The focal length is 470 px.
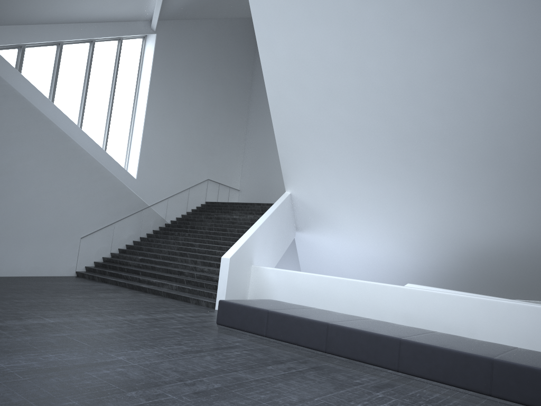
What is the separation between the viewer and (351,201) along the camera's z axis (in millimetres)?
14890

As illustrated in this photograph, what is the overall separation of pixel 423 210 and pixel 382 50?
4.77m

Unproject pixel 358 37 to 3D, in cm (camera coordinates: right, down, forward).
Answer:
(195, -367, 1039)

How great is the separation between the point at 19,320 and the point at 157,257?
8.39 m

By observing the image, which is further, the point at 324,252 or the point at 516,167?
the point at 324,252

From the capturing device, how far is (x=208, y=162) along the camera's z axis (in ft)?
74.7

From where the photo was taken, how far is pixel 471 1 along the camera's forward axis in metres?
8.28

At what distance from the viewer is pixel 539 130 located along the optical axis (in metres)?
9.10

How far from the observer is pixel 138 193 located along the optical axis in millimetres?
18211

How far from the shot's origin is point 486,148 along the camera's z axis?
10176 millimetres

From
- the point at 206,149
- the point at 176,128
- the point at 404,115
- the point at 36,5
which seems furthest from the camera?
the point at 206,149

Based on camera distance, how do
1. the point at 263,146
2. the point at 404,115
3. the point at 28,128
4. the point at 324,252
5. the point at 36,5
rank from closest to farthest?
1. the point at 404,115
2. the point at 36,5
3. the point at 28,128
4. the point at 324,252
5. the point at 263,146

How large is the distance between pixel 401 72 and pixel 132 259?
35.3 ft

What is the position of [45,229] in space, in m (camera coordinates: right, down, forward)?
(-6.90, 0.82, 14.35)

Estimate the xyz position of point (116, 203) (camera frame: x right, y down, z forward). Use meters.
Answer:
(-5.63, 0.01, 17.13)

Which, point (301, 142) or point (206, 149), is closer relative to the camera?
point (301, 142)

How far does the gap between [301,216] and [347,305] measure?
6.91 meters

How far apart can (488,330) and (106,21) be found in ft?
49.0

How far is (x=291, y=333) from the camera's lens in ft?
24.2

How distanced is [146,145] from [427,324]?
42.2 feet

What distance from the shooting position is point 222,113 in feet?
77.7

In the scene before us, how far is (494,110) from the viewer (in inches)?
371

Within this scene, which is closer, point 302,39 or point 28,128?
point 302,39
